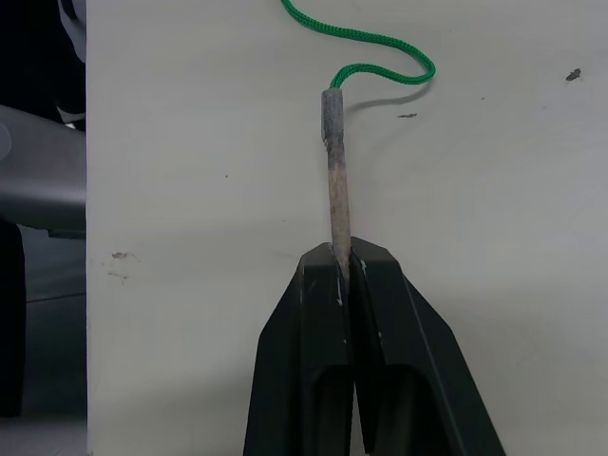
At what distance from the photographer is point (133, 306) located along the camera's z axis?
0.317 feet

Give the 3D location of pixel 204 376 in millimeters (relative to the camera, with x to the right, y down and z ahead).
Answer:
(-24, 37, 90)

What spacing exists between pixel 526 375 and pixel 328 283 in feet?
0.19

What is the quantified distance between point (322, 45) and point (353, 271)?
88 mm

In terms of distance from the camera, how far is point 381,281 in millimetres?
73

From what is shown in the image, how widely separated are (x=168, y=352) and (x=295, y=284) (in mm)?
41

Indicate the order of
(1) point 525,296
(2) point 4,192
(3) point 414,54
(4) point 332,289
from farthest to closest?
(2) point 4,192 → (3) point 414,54 → (1) point 525,296 → (4) point 332,289

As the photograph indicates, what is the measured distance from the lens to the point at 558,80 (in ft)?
0.42

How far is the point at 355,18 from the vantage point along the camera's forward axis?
0.14 m

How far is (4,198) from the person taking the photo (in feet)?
0.86

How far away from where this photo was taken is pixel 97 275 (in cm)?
10.0

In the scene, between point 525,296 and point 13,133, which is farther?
point 13,133

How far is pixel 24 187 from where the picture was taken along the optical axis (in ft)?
0.87

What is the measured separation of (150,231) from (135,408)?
4.6 centimetres

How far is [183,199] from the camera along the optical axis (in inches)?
4.28

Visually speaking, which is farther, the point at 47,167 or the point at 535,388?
the point at 47,167

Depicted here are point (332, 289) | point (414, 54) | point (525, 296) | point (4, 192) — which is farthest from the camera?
point (4, 192)

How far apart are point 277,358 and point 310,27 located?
0.12 meters

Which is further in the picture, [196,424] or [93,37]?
[93,37]

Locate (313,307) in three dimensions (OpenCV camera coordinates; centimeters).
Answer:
(0.2, 1.5, 6.7)

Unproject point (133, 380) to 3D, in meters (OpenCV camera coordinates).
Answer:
(-0.041, 0.038, 0.089)

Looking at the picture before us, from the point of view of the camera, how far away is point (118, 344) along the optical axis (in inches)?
3.65
